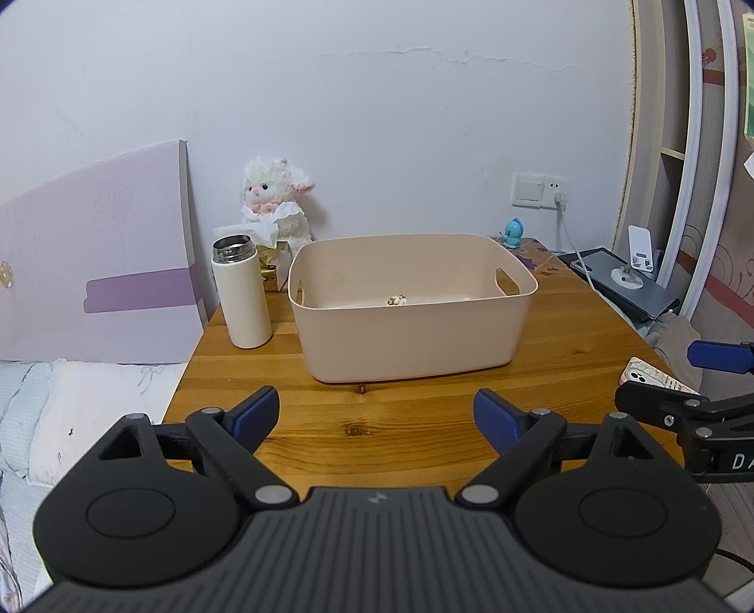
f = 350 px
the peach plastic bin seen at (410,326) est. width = 27 centimetres
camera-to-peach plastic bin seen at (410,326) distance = 37 centimetres
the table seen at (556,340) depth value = 49 centimetres
